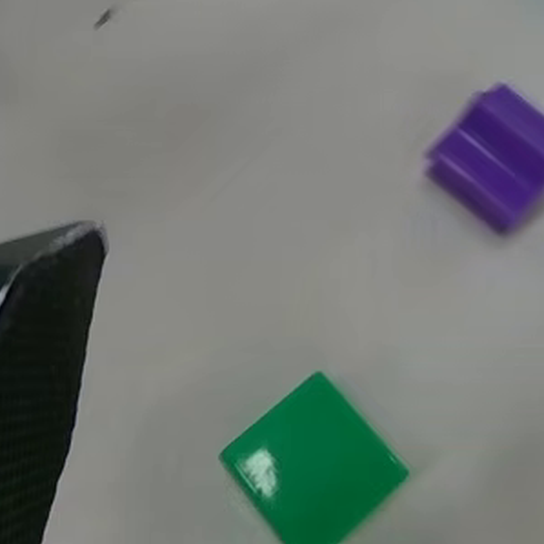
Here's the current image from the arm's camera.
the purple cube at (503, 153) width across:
3 centimeters
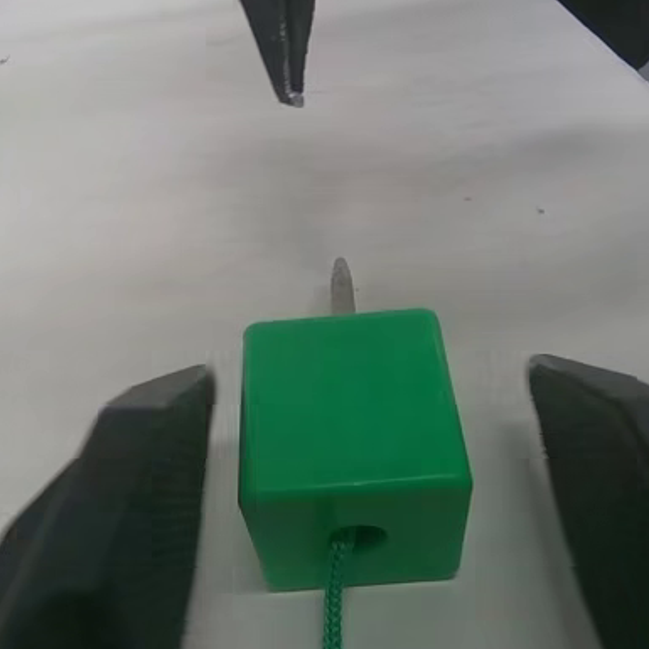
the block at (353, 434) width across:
3 centimeters
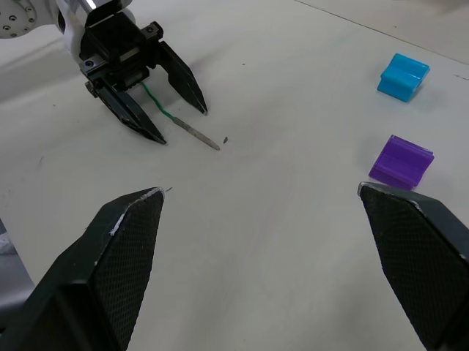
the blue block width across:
3 centimeters
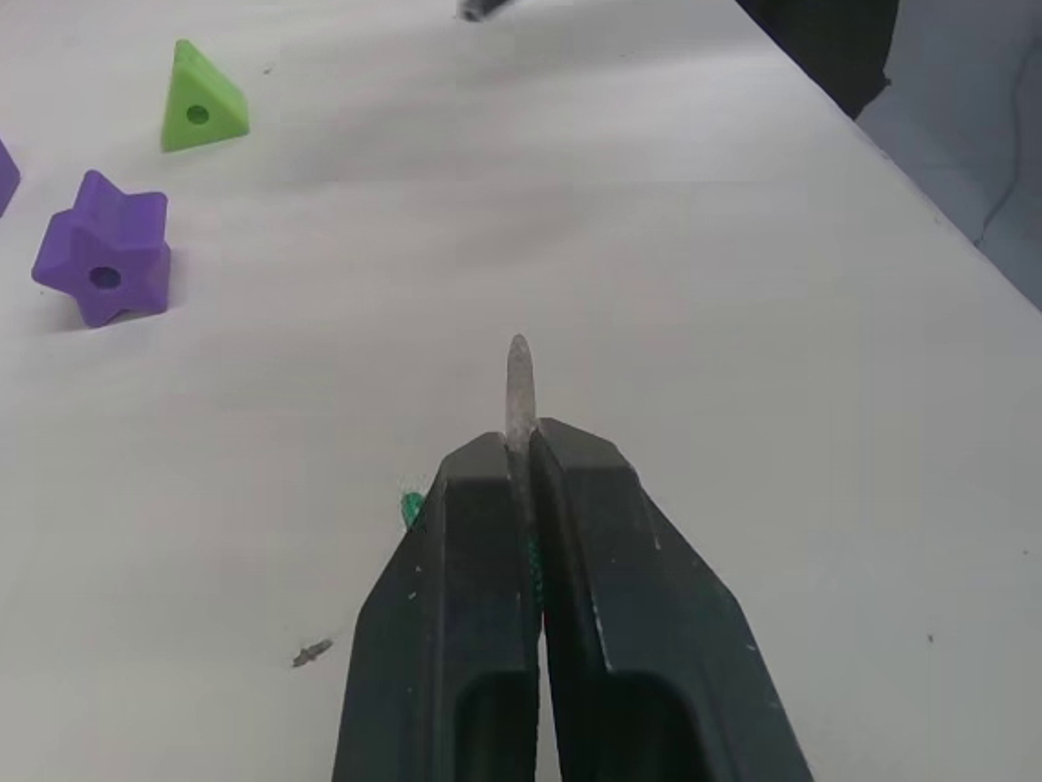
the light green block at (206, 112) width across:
3 centimeters
